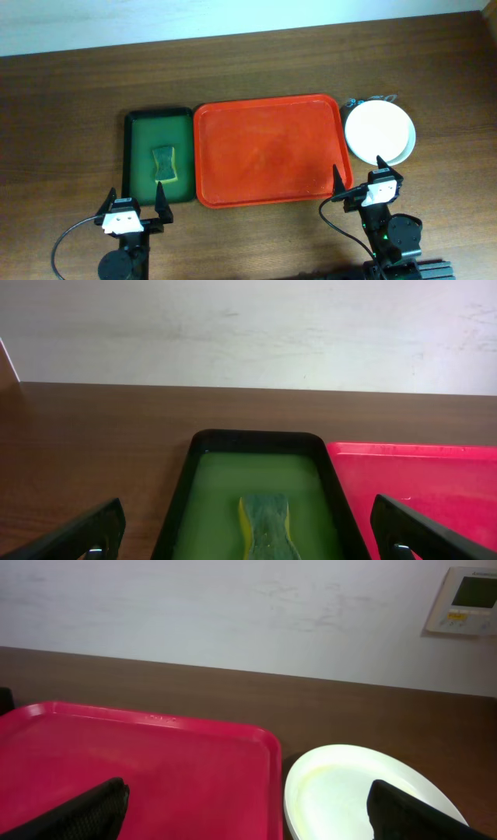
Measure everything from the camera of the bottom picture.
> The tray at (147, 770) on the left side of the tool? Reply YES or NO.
YES
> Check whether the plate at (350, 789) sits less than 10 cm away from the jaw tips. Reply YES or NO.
NO
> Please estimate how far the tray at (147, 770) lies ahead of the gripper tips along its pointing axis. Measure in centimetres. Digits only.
18.1
